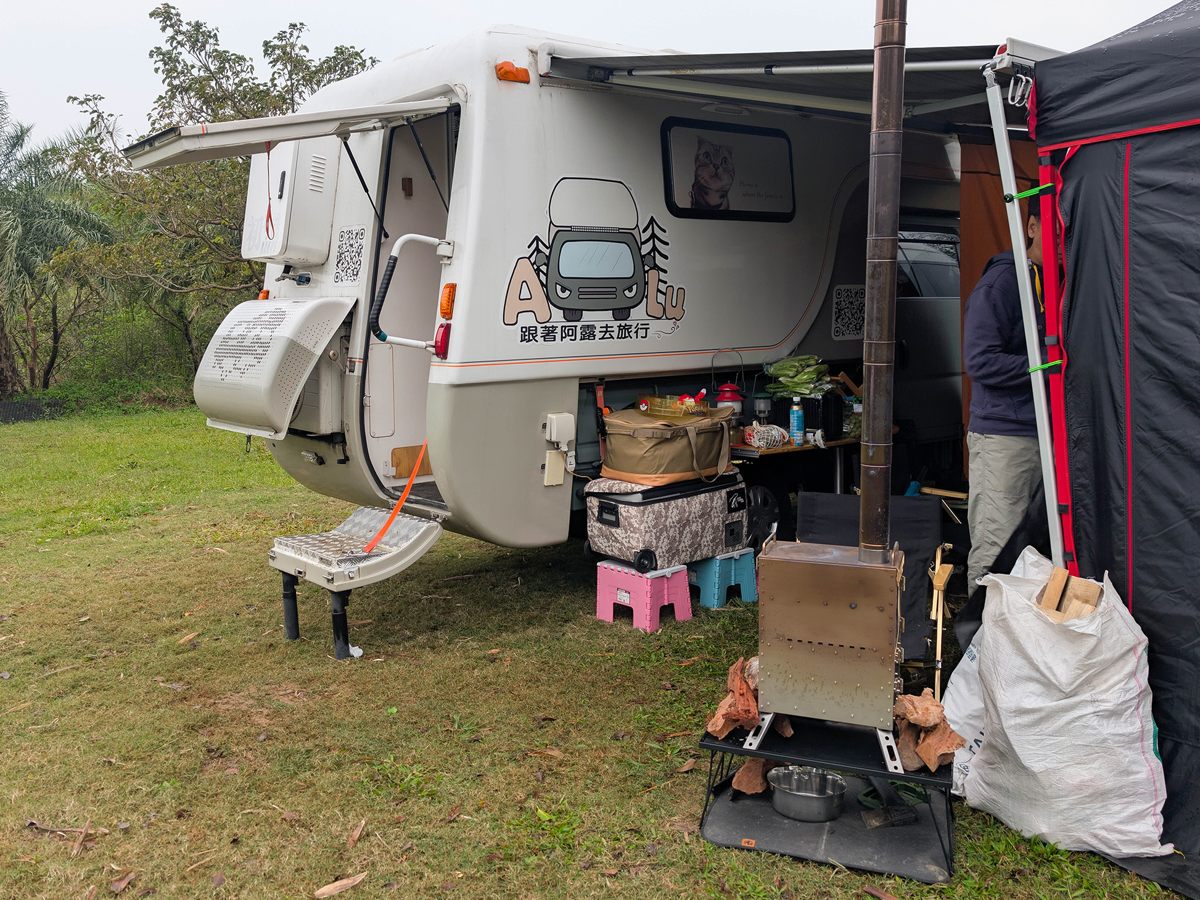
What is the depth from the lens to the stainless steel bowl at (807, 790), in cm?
351.6
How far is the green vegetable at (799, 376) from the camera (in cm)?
622.7
